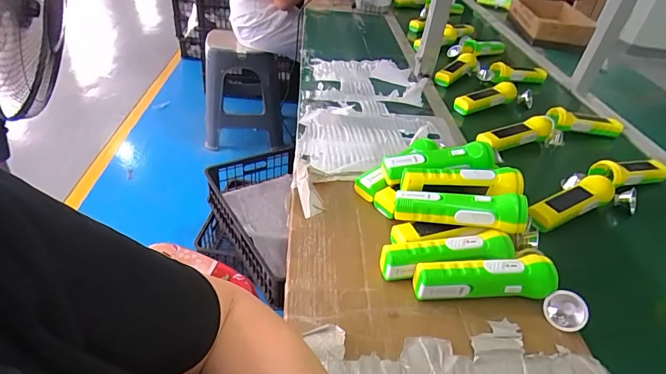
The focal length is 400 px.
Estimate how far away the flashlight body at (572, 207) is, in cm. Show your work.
Edges: (531, 222), (613, 184)
Real size ≈ 13.1 cm
Apparent size = √((613 − 531)² + (222 − 184)²) = 90 px
Distance = focal length × real size ÷ apparent size = 400 × 13.1 ÷ 90 = 58.2 cm
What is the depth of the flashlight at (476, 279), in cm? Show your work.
Edges: (412, 279), (559, 278)
Real size ≈ 17.1 cm
Apparent size = √((559 − 412)² + (279 − 278)²) = 147 px
Distance = focal length × real size ÷ apparent size = 400 × 17.1 ÷ 147 = 46.5 cm
